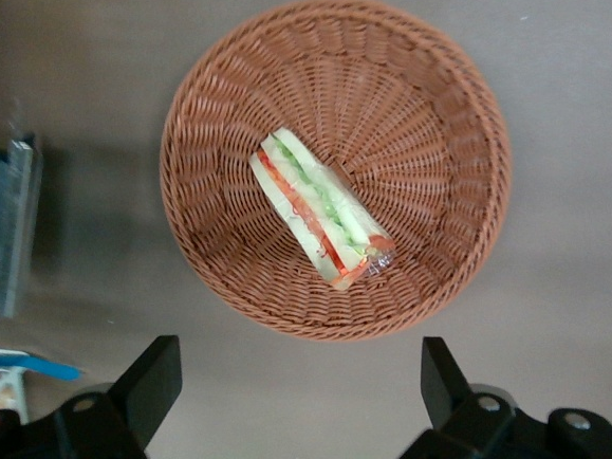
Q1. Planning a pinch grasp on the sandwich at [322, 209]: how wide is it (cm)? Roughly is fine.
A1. 5 cm

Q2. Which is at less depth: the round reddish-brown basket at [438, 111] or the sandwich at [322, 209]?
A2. the sandwich

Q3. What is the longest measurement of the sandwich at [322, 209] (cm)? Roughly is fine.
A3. 16 cm

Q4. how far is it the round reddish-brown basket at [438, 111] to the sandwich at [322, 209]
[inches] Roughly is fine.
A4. 6 in

